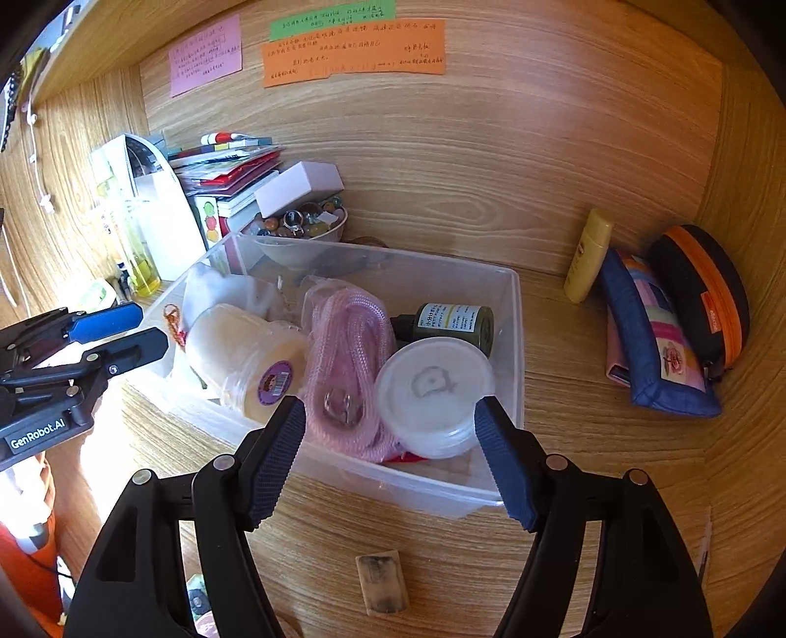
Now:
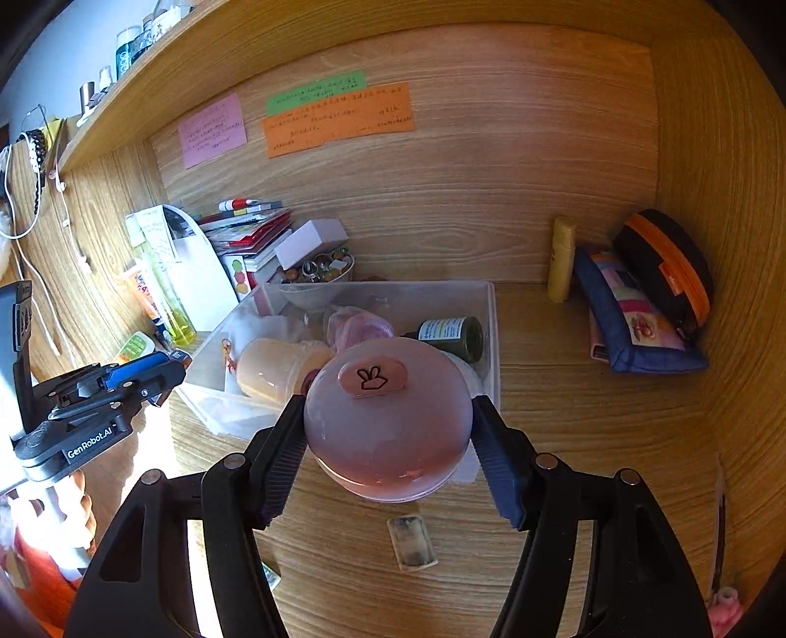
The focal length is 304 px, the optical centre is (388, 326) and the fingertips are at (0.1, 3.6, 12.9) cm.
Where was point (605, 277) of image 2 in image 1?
[639, 290]
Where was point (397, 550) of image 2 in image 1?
[365, 593]
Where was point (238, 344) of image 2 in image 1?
[193, 309]
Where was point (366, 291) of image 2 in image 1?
[356, 253]
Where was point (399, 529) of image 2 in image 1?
[369, 569]
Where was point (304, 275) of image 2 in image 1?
[285, 226]
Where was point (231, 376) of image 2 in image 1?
[179, 347]
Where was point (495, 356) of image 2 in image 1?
[519, 365]
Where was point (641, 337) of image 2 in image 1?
[670, 371]
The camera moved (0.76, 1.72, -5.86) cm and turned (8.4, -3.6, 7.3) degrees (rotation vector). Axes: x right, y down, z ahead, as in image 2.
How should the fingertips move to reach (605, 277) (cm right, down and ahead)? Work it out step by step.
Match in image 1: (639, 290)
Lens distortion: too large to triangulate
Depth by eye ~ 25.0 cm
Right of the camera ~ 22.3 cm
Down from the camera ~ -5.0 cm
From the fingertips = (right, down, depth) - fingertips = (22.3, -5.0, 25.0) - (0.1, 3.6, 12.9) = (22.2, -8.6, 12.1) cm
Between the fingers? no
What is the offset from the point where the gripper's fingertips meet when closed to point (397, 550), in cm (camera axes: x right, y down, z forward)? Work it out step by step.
Match in image 1: (365, 593)
Lens distortion: too large to triangulate
Depth by eye ~ 15.1 cm
Right of the camera ~ 0.5 cm
Down from the camera ~ 14.0 cm
From the fingertips = (right, down, depth) - fingertips = (0.5, 14.0, 15.1) - (0.1, 3.6, 12.9) = (0.4, 10.4, 2.2) cm
Between the fingers? no
